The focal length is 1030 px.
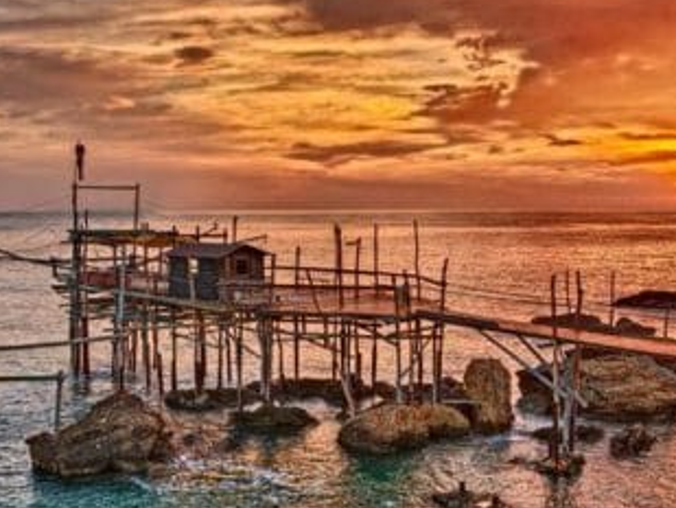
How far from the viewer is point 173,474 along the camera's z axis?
94.5 ft

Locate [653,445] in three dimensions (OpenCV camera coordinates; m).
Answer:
(9.76, 5.93, 31.56)

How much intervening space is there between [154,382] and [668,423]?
2229 cm

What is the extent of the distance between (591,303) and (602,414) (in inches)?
1528

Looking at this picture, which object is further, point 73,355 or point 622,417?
point 73,355

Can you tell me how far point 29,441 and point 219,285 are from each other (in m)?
9.20

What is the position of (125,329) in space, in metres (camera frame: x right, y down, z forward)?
(-8.49, 3.03, 41.39)

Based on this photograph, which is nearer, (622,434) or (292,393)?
(622,434)

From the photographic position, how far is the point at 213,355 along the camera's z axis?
5599 cm

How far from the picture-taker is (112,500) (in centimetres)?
2655

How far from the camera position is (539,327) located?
99.2 ft

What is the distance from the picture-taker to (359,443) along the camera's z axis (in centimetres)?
3091

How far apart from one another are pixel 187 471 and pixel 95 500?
3174 mm

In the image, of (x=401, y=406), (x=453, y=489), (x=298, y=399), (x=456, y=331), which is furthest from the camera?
(x=456, y=331)

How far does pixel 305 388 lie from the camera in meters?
40.4

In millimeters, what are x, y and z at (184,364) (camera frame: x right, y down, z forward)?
(-7694, 5570, 51920)

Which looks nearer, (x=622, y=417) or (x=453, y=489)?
(x=453, y=489)

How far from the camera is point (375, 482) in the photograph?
28006mm

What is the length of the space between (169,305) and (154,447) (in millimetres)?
9891

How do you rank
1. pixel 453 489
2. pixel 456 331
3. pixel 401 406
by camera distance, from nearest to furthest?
pixel 453 489 < pixel 401 406 < pixel 456 331

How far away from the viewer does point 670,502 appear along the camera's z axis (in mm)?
26054

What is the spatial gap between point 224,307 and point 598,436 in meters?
13.1

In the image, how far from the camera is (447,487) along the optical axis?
27442 millimetres
